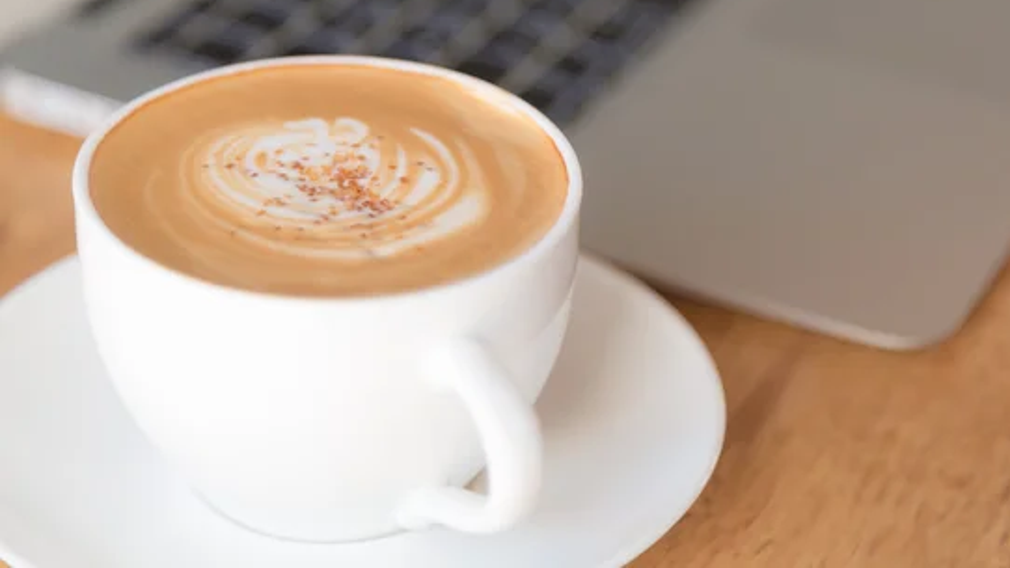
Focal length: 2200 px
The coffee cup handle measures 1.0 inches across.
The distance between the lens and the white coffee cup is 16.5 inches.
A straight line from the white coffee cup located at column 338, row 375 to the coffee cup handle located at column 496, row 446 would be 1.3 inches long.
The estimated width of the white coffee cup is 3.7 inches.
